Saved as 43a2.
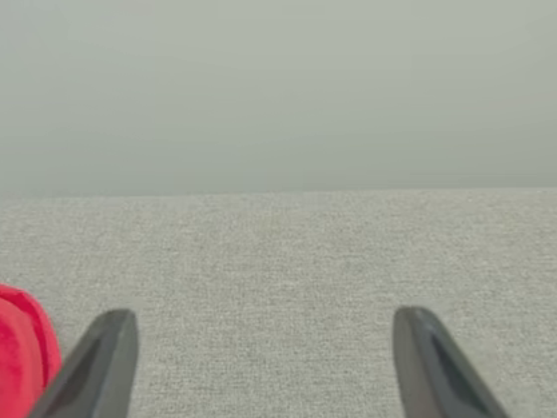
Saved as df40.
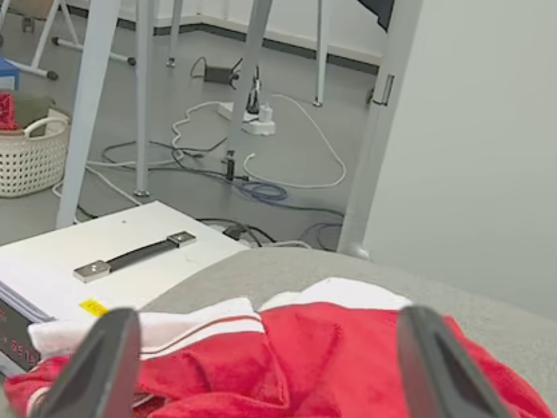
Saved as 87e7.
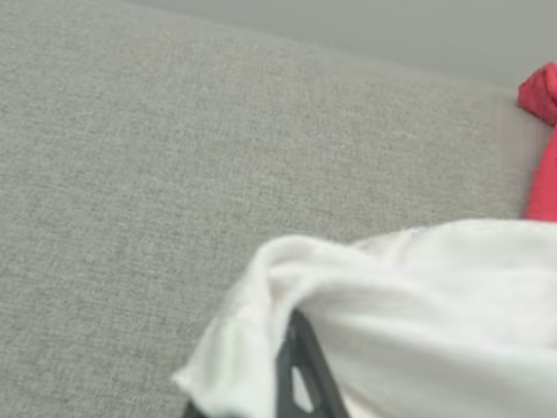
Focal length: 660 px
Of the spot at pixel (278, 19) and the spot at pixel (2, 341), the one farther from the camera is the spot at pixel (278, 19).
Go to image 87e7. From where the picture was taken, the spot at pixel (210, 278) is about 0.215 m away.
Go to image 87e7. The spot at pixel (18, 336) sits 0.182 m from the camera.
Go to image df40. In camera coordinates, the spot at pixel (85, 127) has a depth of 1.125 m.
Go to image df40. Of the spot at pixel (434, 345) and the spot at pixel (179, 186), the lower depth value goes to the spot at pixel (434, 345).
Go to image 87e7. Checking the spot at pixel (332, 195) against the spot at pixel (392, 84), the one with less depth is the spot at pixel (332, 195).
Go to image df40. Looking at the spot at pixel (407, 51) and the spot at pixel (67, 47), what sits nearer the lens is the spot at pixel (407, 51).
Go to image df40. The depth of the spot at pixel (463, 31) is 0.695 m.
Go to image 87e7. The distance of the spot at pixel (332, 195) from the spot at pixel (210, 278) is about 0.073 m.
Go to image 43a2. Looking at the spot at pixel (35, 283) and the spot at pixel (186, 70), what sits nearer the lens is the spot at pixel (35, 283).
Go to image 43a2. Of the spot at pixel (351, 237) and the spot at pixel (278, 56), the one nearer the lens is the spot at pixel (351, 237).
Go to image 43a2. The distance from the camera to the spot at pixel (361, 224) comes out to 0.413 m.
